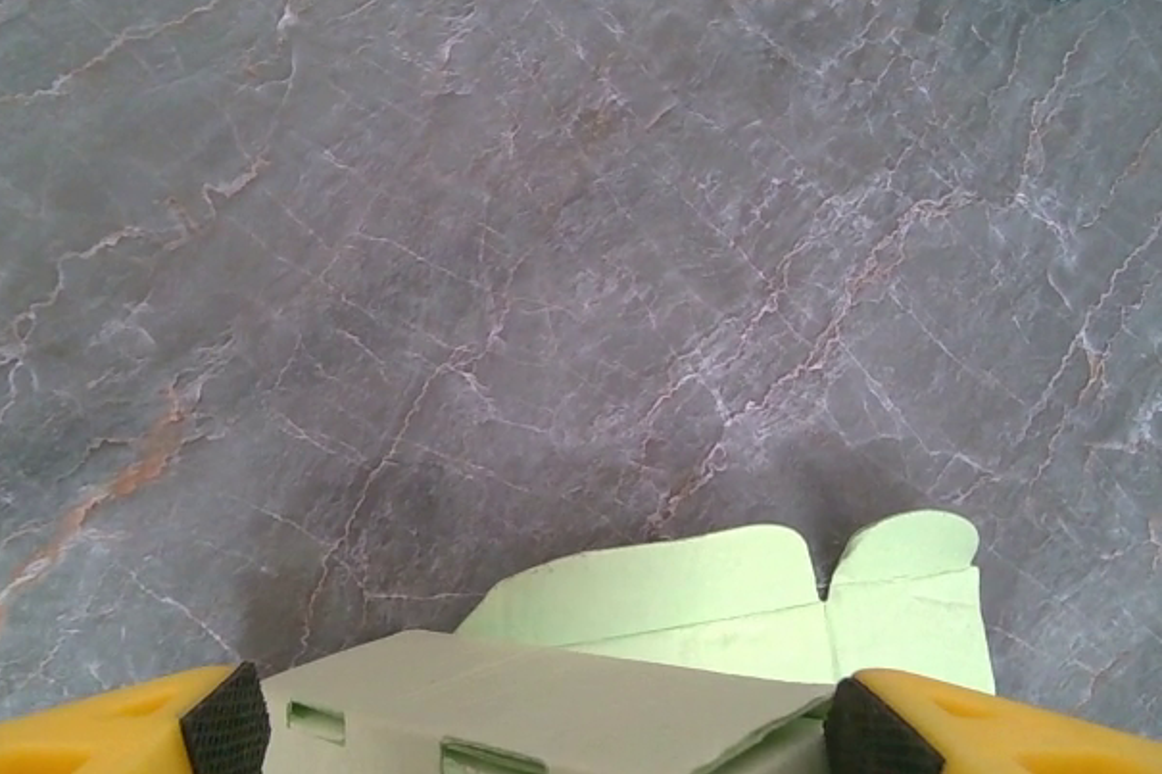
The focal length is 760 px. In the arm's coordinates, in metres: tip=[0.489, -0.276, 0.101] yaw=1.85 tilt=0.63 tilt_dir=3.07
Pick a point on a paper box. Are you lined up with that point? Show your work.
Paper box: pixel (509, 730)
Going straight down, the gripper lands at: (533, 688)
Error right in the image: about -0.004 m
Error up in the image: about -0.004 m
Image right, in the arm's axes = (cos(yaw), sin(yaw)) = (cos(1.85), sin(1.85)) = (-0.276, 0.961)
Image up, in the arm's axes = (-sin(yaw), cos(yaw)) = (-0.961, -0.276)
Move = error right * image right + error up * image up = -0.004 * (-0.276, 0.961) + (-0.004) * (-0.961, -0.276) = (0.005, -0.003) m
New position = tip + move = (0.489, -0.276) + (0.005, -0.003) = (0.494, -0.279) m
Distance to move = sqrt(0.005^2 + (-0.003)^2) = 0.006 m
Lined up (within 0.02 m)? 0.006 < 0.02, so yes
